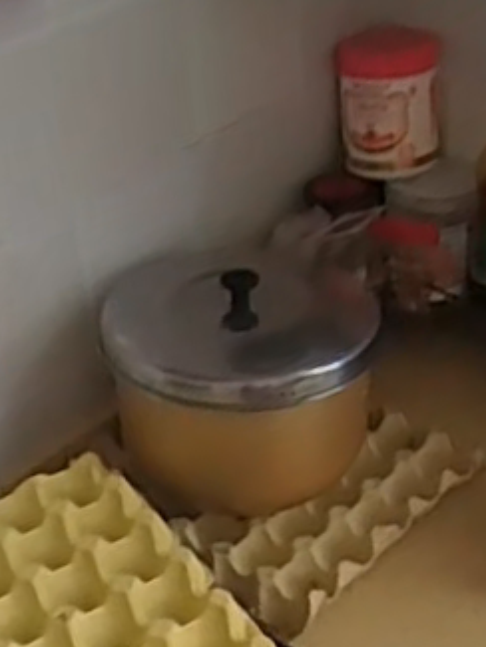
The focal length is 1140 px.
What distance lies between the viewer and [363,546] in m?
0.954

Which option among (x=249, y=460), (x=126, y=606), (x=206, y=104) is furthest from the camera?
(x=206, y=104)

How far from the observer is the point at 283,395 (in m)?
0.937

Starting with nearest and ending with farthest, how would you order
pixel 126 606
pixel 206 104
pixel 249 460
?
pixel 126 606 < pixel 249 460 < pixel 206 104

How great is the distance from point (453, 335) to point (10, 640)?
1.902 feet

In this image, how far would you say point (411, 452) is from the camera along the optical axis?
3.470ft

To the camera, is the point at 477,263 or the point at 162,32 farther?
the point at 477,263

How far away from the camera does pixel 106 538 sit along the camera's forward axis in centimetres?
89.0

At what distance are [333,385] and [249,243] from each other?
27.9 cm

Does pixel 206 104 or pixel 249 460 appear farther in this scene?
pixel 206 104

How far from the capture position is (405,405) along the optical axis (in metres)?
1.230

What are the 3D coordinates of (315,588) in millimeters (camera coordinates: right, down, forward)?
(60, 218, 928)

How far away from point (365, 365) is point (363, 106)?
12.31 inches

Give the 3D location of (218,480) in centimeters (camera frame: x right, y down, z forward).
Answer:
(-2.1, 13.5, 97.1)

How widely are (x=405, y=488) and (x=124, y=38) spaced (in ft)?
1.509

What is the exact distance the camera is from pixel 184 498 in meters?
0.994

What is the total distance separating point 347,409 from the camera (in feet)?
3.172

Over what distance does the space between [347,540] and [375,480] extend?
0.090 meters

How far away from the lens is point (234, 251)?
1.168m

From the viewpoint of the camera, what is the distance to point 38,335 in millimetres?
1031

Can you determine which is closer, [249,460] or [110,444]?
[249,460]

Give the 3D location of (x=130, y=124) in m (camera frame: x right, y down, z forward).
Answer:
(-0.099, -0.174, 1.026)

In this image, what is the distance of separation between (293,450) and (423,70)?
0.422m
